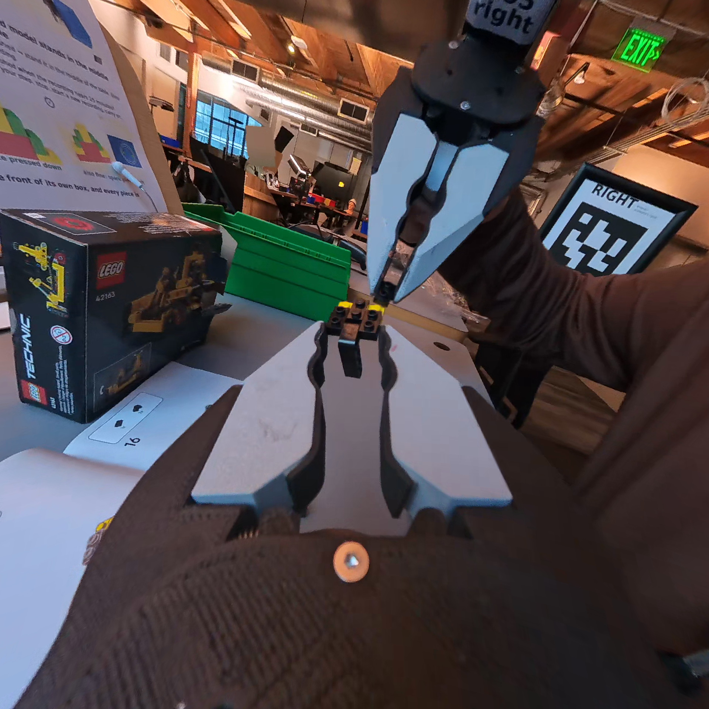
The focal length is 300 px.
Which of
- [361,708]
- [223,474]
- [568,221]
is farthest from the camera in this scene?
[568,221]

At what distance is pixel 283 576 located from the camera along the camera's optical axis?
0.048 m

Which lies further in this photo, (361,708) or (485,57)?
(485,57)

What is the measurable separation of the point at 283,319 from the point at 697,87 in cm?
471.1

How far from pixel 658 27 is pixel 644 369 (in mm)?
4291

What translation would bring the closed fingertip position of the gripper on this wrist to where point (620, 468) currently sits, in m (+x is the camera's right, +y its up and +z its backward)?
(0.227, -0.112, -0.101)

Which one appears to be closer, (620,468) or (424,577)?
(424,577)

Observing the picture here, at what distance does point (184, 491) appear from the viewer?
6.4 cm

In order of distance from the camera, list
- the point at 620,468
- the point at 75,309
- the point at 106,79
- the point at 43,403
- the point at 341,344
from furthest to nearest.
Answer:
1. the point at 106,79
2. the point at 620,468
3. the point at 43,403
4. the point at 75,309
5. the point at 341,344

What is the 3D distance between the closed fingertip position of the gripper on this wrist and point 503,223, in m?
0.214

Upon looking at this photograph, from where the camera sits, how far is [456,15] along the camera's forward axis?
9.548 ft

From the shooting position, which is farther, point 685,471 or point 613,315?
point 613,315

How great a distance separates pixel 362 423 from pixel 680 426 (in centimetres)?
24.9

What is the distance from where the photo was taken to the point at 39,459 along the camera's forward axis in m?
0.144

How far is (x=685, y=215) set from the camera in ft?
2.095

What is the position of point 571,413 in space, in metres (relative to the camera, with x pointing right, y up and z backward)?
(1.815, -0.494, -2.493)

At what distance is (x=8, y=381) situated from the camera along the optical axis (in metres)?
0.206

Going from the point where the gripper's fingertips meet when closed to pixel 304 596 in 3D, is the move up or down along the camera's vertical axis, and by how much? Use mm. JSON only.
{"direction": "down", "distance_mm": 52}

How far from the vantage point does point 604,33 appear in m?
2.750

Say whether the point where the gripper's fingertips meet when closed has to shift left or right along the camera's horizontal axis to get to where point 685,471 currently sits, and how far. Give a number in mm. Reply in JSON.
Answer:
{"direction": "right", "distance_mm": 230}

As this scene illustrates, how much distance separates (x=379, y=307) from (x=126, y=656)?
0.134m

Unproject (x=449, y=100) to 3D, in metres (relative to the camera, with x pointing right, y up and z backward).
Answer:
(0.052, 0.138, -0.162)

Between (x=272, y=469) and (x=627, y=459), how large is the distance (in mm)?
317

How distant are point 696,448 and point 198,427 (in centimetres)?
31.2

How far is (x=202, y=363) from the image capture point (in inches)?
11.71

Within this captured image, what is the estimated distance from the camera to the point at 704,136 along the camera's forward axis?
3.534m

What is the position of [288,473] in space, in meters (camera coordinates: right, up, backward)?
(-0.015, -0.027, -0.068)
